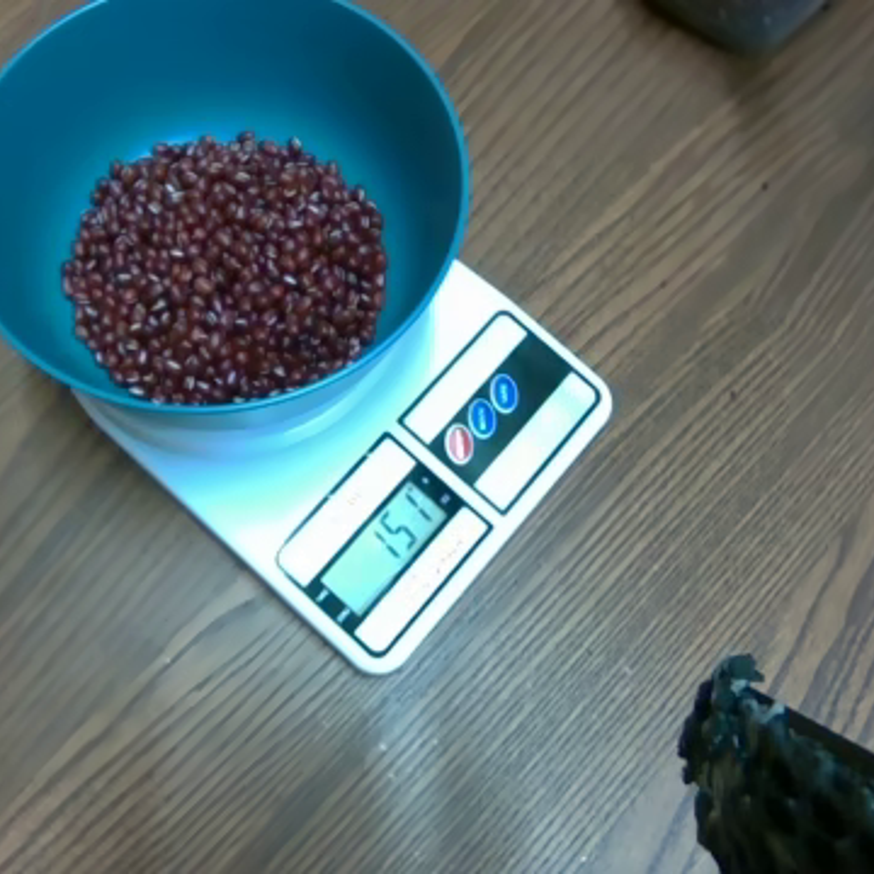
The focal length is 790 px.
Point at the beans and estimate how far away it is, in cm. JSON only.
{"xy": [226, 268], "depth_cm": 29.6}
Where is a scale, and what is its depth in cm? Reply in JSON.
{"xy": [503, 399], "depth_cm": 31.7}
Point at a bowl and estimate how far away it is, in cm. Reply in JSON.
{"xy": [8, 168], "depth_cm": 27.2}
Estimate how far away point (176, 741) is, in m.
0.293
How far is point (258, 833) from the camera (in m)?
0.283
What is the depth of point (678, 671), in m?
0.301
